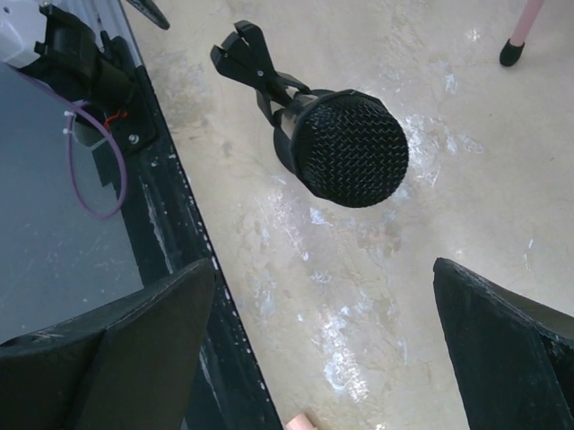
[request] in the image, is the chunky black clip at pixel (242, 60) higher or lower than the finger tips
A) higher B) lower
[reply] A
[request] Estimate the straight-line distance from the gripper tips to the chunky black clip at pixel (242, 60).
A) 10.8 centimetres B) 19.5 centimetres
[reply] B
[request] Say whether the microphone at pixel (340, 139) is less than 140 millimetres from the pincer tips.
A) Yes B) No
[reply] A
